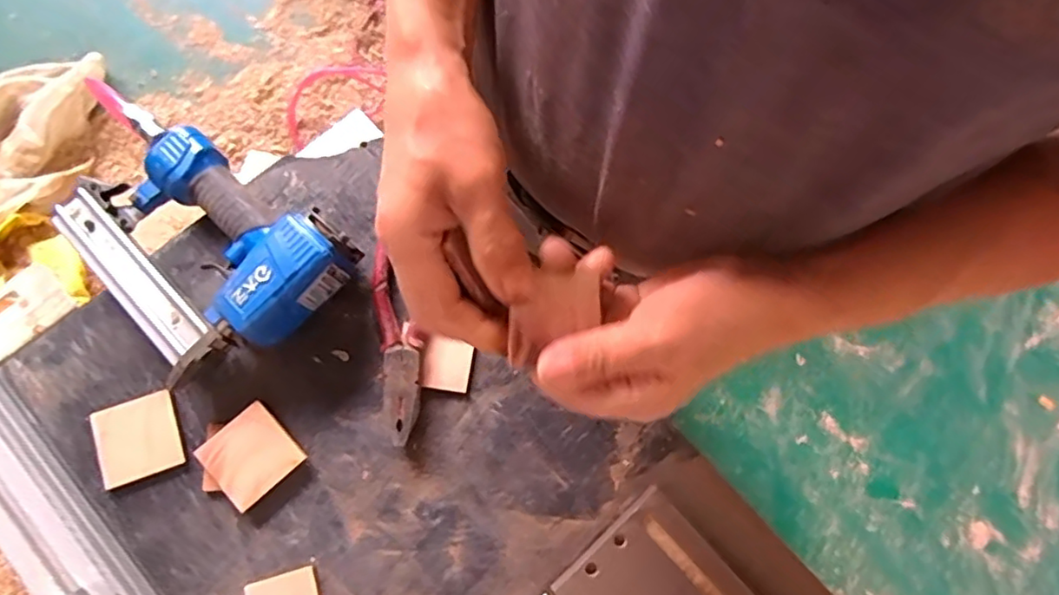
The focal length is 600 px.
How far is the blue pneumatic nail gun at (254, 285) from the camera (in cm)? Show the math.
Edges: (158, 132), (296, 330)
Actual span ~ 19.5 cm
Span in the image = sqrt((296 - 158)**2 + (330 - 132)**2) = 241 px
Distance = focal length * actual span / span in the image = 600 * 19.5 / 241 = 48.5 cm
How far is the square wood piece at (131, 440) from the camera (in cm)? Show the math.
Edges: (96, 452), (178, 425)
Actual span ~ 6.8 cm
Span in the image = sqrt((178 - 96)**2 + (452 - 425)**2) = 86 px
Distance = focal length * actual span / span in the image = 600 * 6.8 / 86 = 47.4 cm
